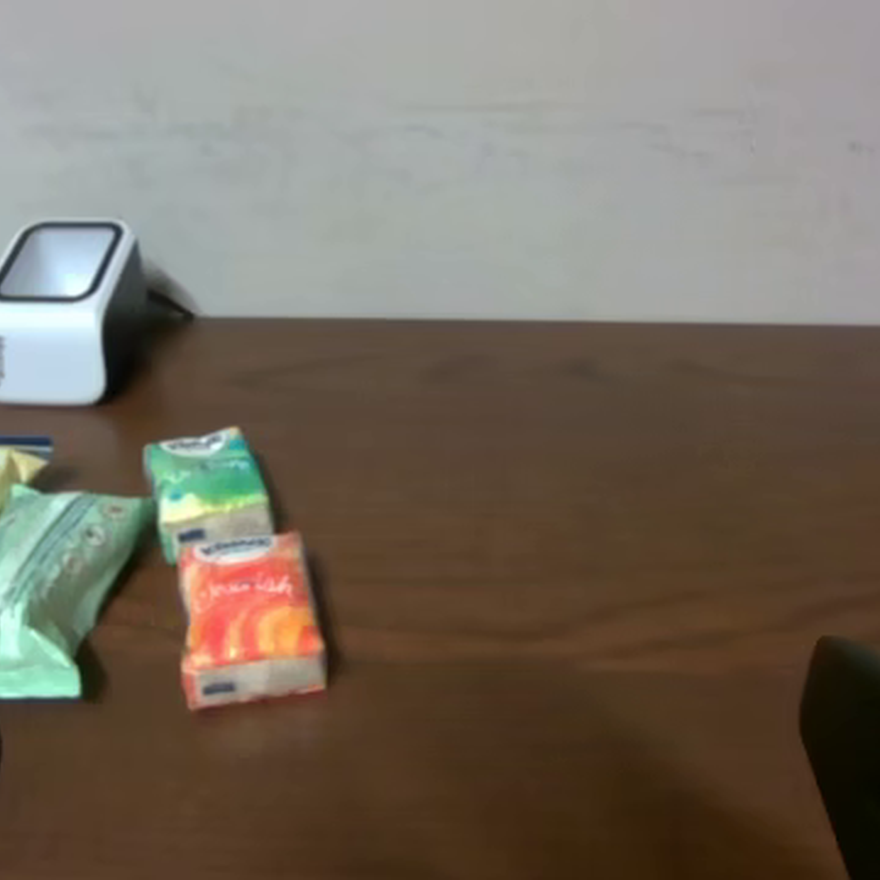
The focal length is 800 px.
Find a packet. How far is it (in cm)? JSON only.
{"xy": [253, 658], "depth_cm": 28.7}
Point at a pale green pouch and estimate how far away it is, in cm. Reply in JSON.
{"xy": [20, 619], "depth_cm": 29.2}
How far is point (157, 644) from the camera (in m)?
0.328
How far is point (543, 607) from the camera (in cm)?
34.3
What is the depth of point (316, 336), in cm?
59.2
